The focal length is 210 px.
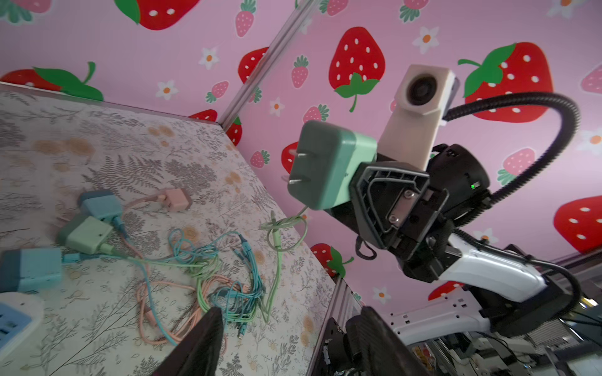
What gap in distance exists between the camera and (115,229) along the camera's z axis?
0.34 metres

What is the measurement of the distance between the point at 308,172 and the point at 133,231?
0.37 m

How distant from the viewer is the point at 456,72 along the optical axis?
54.5 cm

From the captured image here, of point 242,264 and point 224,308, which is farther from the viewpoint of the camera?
point 242,264

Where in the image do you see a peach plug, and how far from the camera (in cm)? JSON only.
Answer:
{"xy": [175, 200], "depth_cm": 42.8}

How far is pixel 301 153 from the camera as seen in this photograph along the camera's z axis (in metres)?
0.13

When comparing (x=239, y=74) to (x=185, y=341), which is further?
(x=239, y=74)

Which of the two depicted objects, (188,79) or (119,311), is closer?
(119,311)

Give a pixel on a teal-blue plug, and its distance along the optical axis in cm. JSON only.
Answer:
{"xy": [101, 203], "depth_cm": 32.7}

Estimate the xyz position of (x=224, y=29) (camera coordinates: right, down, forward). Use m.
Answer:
(-0.183, -0.408, 0.554)

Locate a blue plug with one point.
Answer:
(30, 268)

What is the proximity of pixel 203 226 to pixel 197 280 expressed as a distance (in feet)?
0.41

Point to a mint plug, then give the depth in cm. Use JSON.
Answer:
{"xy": [86, 232], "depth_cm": 28.9}

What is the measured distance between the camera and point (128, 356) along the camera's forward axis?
0.874 ft

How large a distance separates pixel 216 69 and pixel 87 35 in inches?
11.92

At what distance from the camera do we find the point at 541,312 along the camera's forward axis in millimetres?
299

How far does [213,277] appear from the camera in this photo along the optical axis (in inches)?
16.17

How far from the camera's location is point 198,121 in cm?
70.7

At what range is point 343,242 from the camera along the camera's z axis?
0.75 metres

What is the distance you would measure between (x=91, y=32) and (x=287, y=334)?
661mm

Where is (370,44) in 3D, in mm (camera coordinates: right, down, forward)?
(223, -411, 609)
